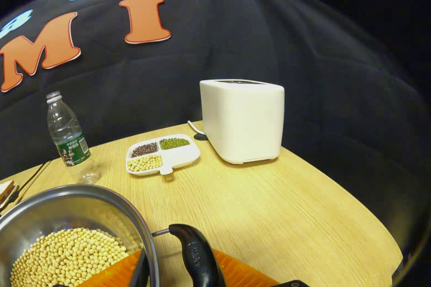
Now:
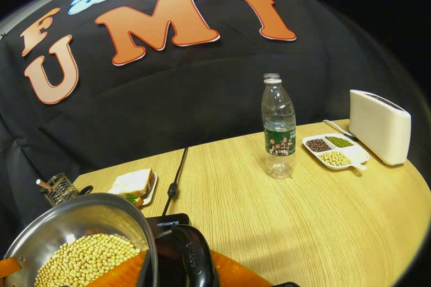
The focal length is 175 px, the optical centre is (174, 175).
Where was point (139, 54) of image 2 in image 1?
[18, 80]
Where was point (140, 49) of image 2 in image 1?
[19, 75]
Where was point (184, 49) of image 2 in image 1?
[50, 71]
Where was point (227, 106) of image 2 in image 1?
[83, 118]
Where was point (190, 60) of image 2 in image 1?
[54, 80]
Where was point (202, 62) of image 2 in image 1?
[63, 80]
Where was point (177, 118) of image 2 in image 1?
[43, 134]
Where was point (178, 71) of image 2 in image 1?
[44, 91]
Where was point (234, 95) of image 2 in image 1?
[89, 107]
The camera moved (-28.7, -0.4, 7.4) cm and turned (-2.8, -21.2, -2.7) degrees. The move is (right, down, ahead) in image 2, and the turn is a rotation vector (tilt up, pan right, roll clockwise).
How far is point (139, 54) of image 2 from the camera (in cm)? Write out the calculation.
Match in image 1: (18, 80)
Lens distortion: too large to triangulate
Depth ≈ 44.1 cm
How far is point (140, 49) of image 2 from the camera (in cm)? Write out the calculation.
Match in image 1: (19, 75)
Lens distortion: too large to triangulate
Depth ≈ 42.8 cm
